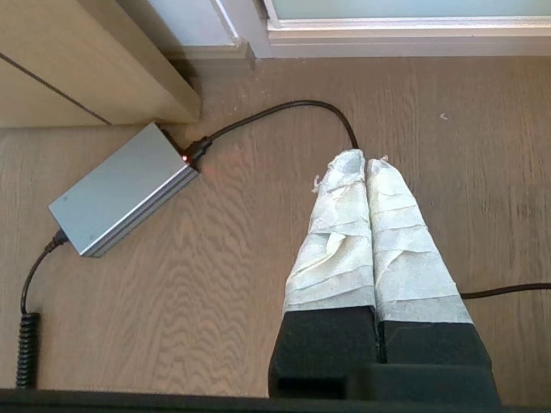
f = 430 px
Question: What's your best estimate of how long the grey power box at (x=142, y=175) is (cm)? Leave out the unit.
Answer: 21.9

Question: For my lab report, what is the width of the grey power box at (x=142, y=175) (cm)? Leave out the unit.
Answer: 11.3

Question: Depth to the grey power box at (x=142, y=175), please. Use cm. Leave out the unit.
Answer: 67.6

